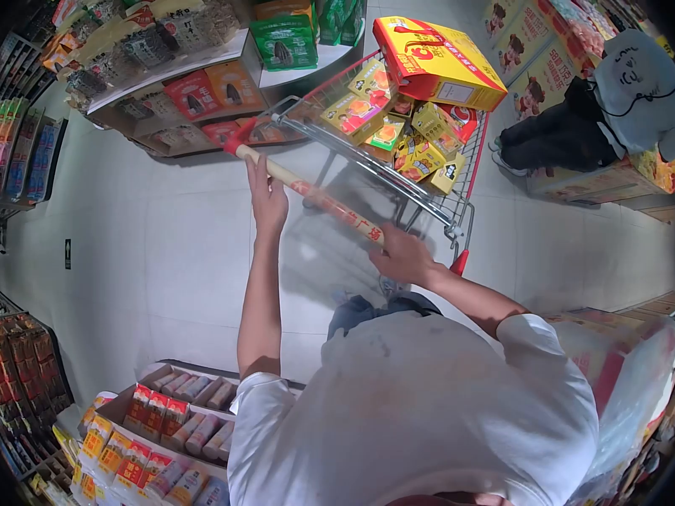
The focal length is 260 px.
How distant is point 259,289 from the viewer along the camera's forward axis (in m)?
0.394

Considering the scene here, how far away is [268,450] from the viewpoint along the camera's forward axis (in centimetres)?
21.8

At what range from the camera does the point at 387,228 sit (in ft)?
1.404

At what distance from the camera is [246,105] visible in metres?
0.911

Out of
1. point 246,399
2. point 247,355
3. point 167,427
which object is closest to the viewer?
point 246,399

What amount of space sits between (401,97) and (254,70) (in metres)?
0.521

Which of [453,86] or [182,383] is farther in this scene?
[182,383]

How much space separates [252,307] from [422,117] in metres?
0.585

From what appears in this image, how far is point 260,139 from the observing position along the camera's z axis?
1.199 m

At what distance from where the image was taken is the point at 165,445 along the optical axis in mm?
711

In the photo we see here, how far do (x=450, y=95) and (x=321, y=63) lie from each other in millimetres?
505

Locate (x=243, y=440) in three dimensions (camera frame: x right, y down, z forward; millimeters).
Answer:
(-109, 221, 233)

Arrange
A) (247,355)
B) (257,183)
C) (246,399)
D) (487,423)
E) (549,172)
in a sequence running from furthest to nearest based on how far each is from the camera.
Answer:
(549,172) > (257,183) > (247,355) > (246,399) > (487,423)

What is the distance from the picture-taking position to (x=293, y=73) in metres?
0.743

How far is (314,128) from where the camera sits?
1.762 ft

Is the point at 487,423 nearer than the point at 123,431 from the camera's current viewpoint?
Yes

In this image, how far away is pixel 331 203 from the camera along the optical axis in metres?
0.440

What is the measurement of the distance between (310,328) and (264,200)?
1026 millimetres

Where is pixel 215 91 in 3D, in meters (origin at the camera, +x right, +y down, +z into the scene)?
(-0.483, -0.650, 0.807)

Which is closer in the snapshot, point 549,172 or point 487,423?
point 487,423

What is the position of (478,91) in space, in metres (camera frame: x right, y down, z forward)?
(0.388, -0.440, 0.530)

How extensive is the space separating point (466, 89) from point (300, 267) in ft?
3.648

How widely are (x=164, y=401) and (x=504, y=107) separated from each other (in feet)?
9.123
